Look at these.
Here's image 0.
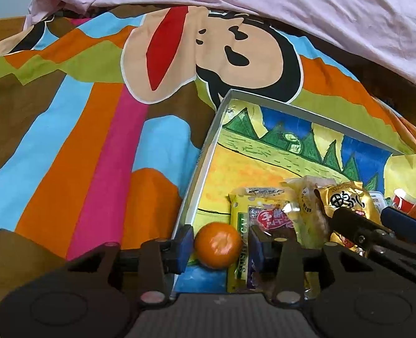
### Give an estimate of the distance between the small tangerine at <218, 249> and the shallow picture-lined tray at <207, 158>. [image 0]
101 millimeters

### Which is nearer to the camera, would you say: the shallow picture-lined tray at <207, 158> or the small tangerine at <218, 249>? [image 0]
The small tangerine

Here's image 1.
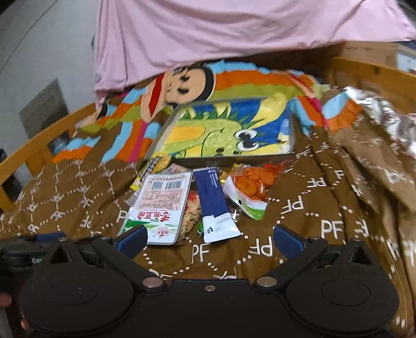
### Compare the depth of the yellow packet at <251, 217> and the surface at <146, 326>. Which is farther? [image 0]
The yellow packet at <251, 217>

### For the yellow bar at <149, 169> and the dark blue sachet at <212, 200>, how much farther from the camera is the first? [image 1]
131 millimeters

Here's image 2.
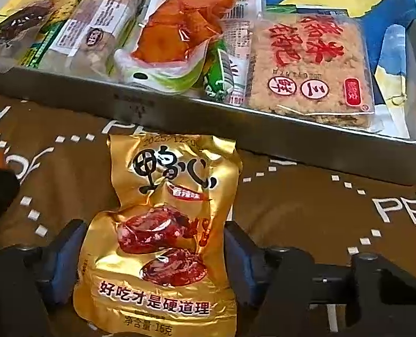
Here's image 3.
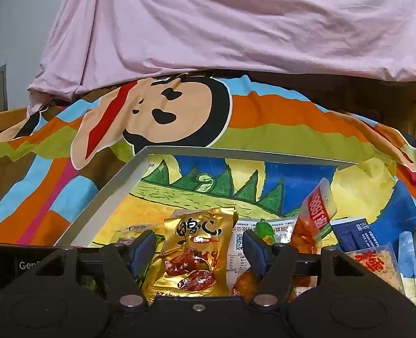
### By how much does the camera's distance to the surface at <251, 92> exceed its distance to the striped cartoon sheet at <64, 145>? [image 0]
125 millimeters

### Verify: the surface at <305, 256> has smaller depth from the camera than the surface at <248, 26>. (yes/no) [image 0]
Yes

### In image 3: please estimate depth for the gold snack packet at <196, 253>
158 millimeters

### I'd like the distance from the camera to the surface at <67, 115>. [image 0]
203 millimeters

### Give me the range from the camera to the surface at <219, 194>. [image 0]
209 millimeters

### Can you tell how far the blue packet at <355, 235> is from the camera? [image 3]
191 millimeters

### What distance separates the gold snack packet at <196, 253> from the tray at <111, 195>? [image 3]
158 millimeters

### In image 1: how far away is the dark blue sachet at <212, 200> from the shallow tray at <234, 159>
132 millimeters

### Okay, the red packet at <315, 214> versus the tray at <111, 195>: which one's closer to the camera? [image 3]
The red packet

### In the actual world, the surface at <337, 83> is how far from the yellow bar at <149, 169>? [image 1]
728 millimeters

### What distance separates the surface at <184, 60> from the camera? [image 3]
488 millimeters

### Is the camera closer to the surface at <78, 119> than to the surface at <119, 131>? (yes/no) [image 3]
No

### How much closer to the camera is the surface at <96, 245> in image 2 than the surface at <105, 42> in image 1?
615 millimeters

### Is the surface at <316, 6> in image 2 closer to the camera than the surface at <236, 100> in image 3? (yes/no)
Yes

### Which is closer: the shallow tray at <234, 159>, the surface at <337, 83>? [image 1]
The shallow tray at <234, 159>

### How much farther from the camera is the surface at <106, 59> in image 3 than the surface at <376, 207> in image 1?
412 millimeters

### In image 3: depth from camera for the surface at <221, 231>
171 millimeters

